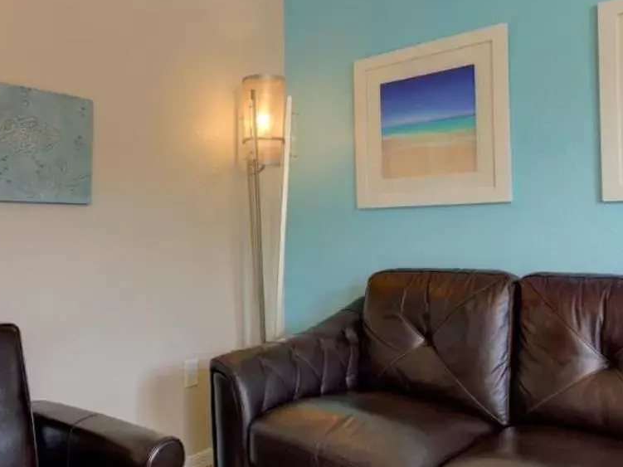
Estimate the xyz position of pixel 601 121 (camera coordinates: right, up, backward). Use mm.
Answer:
(1041, 413, -2256)

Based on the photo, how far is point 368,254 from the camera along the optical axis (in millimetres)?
2864

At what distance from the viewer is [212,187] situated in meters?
2.76

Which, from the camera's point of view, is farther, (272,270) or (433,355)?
(272,270)

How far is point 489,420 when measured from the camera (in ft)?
6.85

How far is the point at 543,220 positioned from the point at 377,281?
0.70 meters

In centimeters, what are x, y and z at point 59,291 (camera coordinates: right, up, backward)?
(-96, -22, -212)

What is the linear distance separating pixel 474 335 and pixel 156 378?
4.36ft

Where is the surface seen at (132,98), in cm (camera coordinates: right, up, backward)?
(-77, 57, -238)

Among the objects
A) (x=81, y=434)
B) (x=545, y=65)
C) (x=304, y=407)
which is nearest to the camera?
(x=81, y=434)

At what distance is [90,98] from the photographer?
7.26ft

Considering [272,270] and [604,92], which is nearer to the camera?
[604,92]

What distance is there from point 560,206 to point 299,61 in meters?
1.52

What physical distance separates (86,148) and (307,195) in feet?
4.07

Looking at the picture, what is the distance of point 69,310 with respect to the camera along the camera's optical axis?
215 centimetres

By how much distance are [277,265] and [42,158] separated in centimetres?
127

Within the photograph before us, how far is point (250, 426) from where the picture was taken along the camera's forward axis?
1.95m

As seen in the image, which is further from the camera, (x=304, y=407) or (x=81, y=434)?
(x=304, y=407)

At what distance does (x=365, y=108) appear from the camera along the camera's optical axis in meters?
2.87

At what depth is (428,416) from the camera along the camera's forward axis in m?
2.01

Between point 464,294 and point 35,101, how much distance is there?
175 centimetres

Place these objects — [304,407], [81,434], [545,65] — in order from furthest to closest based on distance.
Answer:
1. [545,65]
2. [304,407]
3. [81,434]

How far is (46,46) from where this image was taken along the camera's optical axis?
2071 mm
